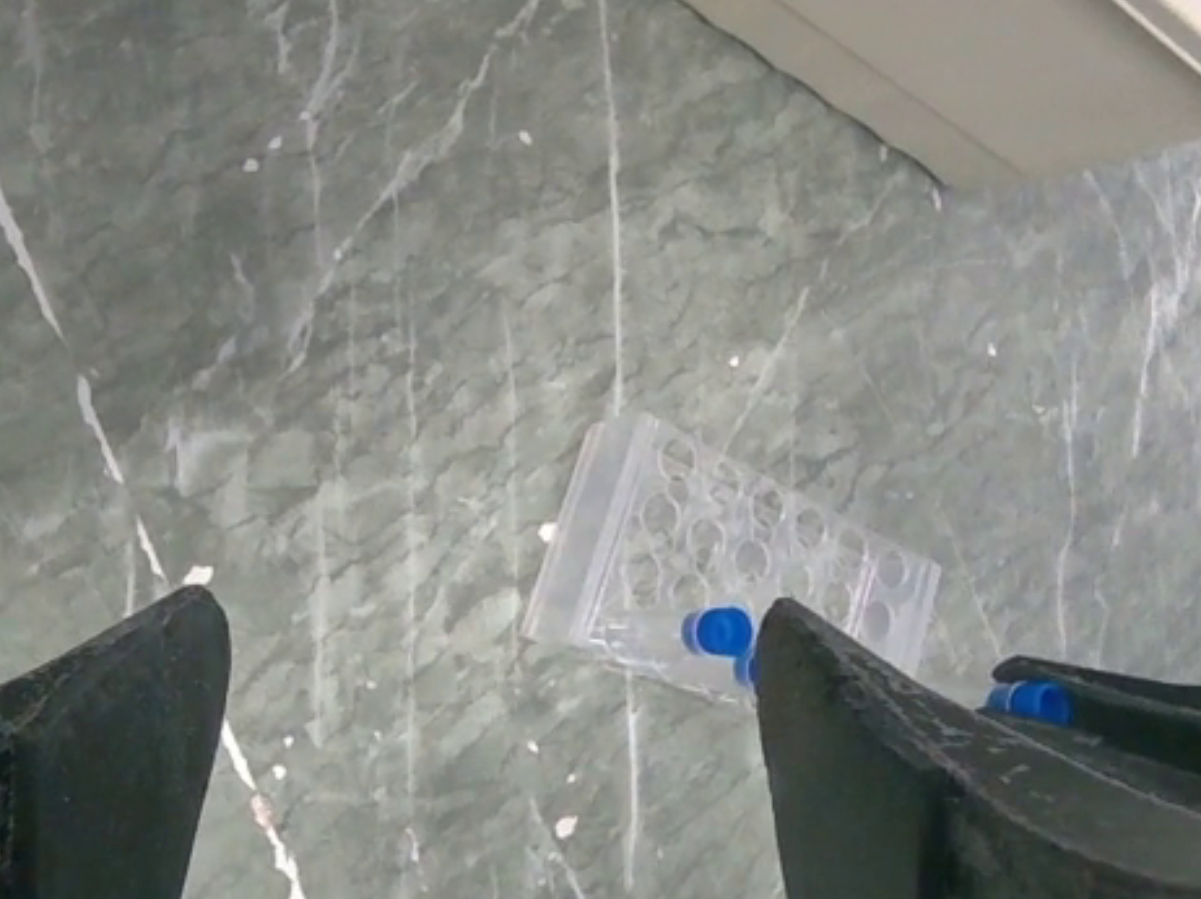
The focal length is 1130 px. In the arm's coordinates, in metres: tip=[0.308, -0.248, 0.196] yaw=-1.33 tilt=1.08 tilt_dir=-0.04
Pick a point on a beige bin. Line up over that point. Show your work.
Beige bin: at (1046, 32)
Where the gripper would land: (205, 614)
Error right in the picture ≈ 0.215 m
Error up in the picture ≈ 0.176 m
Picture right, in the arm's axes = (cos(yaw), sin(yaw)) = (cos(-1.33), sin(-1.33)) = (0.238, -0.971)
Picture up, in the arm's axes = (-sin(yaw), cos(yaw)) = (0.971, 0.238)
Move = error right × picture right + error up × picture up = 0.215 × (0.238, -0.971) + 0.176 × (0.971, 0.238) = (0.222, -0.167) m
Target = tip + move = (0.308, -0.248) + (0.222, -0.167) = (0.530, -0.415) m
Distance to move = √(0.222² + (-0.167)²) = 0.278 m
Lined up before the move (within 0.02 m)? 0.278 ≥ 0.02, so no
